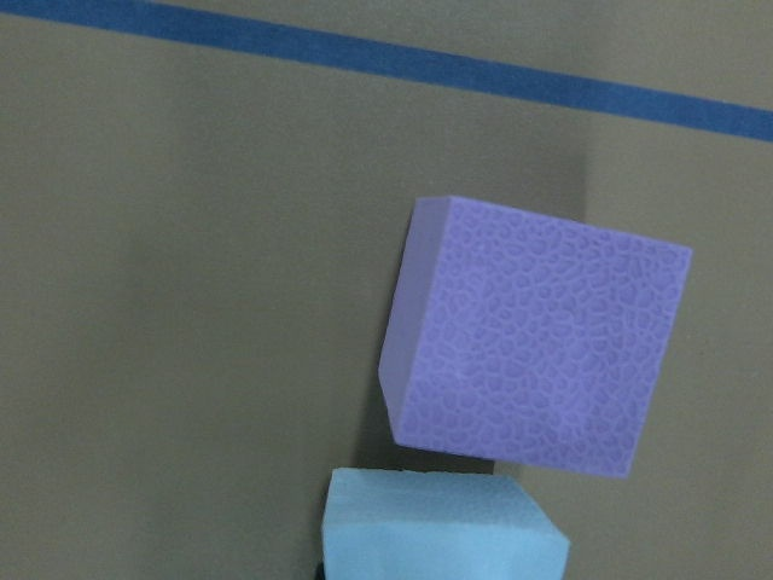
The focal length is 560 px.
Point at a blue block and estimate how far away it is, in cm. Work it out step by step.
Location: (393, 525)
Endpoints: (323, 524), (553, 524)
Span in the image = 553 - 323 = 230 px
Actual span ~ 5.9 cm
Depth = focal length * actual span / span in the image = 560 * 5.9 / 230 = 14.4 cm
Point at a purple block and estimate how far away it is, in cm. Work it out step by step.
Location: (533, 319)
Endpoints: (502, 459), (555, 218)
Span in the image = sqrt((555 - 502)**2 + (459 - 218)**2) = 247 px
Actual span ~ 5.9 cm
Depth = focal length * actual span / span in the image = 560 * 5.9 / 247 = 13.4 cm
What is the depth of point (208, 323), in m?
0.18
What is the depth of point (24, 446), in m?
0.18
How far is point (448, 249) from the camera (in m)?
0.13
